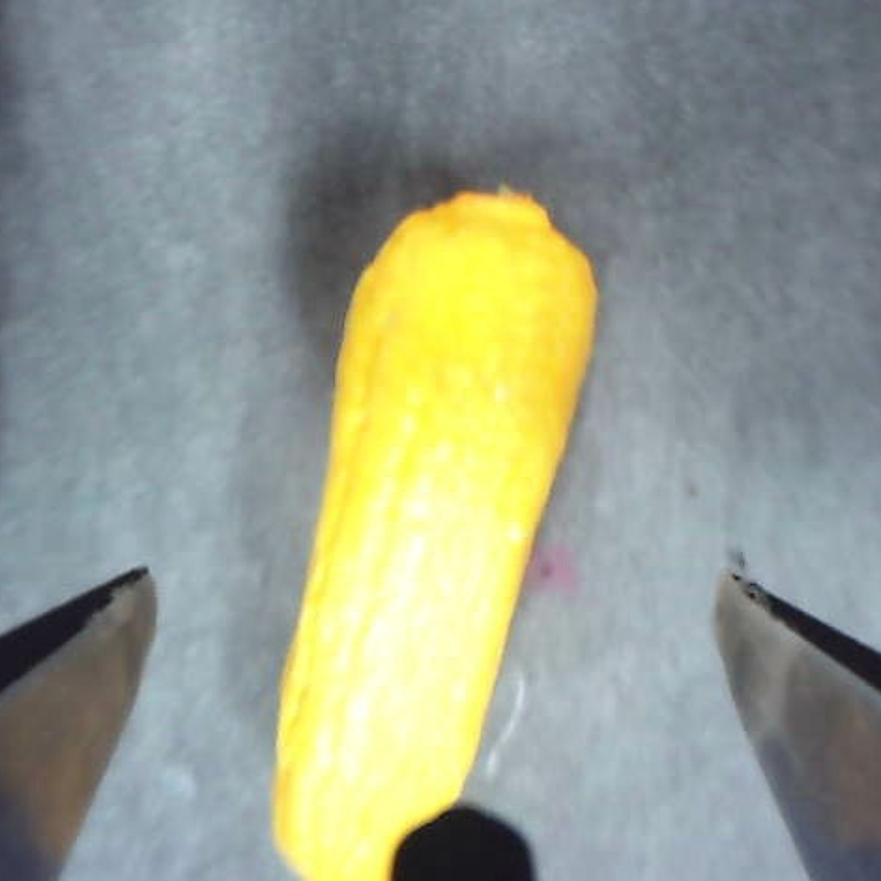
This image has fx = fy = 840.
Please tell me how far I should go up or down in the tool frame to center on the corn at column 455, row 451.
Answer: up: 2.0 centimetres
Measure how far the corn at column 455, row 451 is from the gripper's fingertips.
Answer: 2.8 centimetres
